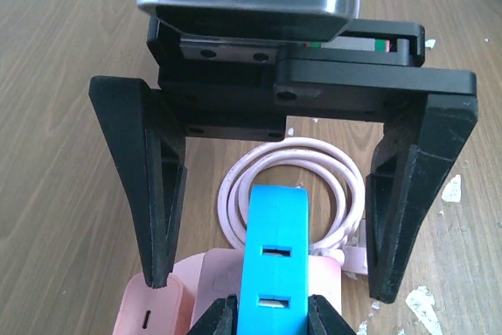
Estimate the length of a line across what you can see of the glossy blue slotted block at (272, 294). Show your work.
True size ≈ 1.6 cm
Opposite edges: (241, 294), (307, 294)
Size in the image = 307 − 241 = 66 px
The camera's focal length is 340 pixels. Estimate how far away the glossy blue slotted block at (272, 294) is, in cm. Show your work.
Depth = focal length × true size / size in the image = 340 × 1.6 / 66 = 8.2 cm
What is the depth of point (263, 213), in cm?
9.3
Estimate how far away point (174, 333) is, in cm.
14.8
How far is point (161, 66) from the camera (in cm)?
12.9
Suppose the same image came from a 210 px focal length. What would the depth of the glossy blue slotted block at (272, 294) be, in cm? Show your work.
Depth = focal length × true size / size in the image = 210 × 1.6 / 66 = 5.1 cm
